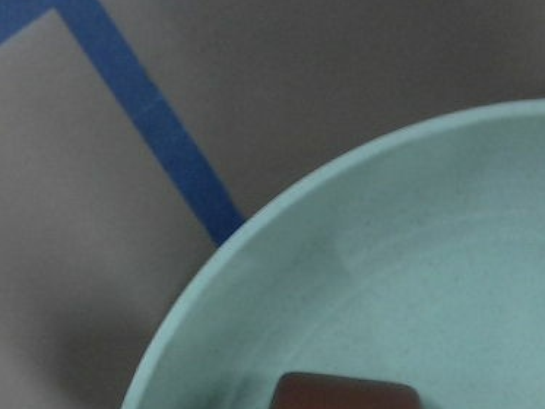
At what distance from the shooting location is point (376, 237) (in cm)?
16.1

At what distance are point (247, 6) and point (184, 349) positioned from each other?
0.276 feet

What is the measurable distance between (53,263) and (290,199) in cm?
6.6

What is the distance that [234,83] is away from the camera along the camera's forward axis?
16.9cm

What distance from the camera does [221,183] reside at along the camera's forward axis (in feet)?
0.56

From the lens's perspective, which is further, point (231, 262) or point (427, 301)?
point (427, 301)

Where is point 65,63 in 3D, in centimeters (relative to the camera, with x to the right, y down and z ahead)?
(-5.1, -3.4, 17.0)

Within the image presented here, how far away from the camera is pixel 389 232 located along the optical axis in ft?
0.53

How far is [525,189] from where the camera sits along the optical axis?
0.518 feet

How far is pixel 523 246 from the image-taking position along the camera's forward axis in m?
0.16

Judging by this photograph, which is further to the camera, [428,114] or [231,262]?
[428,114]

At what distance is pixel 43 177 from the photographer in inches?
6.69

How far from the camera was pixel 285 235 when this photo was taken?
0.488 ft

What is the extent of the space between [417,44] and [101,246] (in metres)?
0.09

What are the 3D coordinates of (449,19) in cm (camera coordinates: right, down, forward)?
(4.3, -4.5, 16.8)

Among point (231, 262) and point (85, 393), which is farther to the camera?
point (85, 393)

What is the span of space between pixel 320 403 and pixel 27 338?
7.9 centimetres

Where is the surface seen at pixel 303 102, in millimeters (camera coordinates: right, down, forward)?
(8, -25, 169)

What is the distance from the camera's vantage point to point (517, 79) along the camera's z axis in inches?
6.63

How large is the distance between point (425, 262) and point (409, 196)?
0.02 m

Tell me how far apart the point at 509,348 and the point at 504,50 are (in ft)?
0.24
